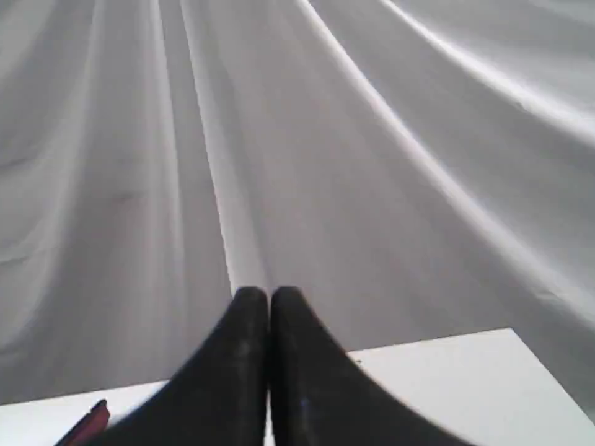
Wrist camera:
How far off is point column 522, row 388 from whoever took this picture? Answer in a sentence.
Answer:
It's about 22.1in away.
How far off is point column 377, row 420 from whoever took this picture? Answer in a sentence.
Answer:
It's about 2.7in away.
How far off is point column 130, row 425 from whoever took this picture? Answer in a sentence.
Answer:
It's about 2.6in away.
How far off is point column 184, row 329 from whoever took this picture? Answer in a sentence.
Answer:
It's about 38.5in away.
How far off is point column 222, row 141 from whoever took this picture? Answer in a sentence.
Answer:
It's about 34.3in away.
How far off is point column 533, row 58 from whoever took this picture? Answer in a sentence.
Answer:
It's about 32.5in away.
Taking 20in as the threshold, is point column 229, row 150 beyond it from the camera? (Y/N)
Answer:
Y
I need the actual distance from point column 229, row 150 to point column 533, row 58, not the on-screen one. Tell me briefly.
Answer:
approx 18.3in
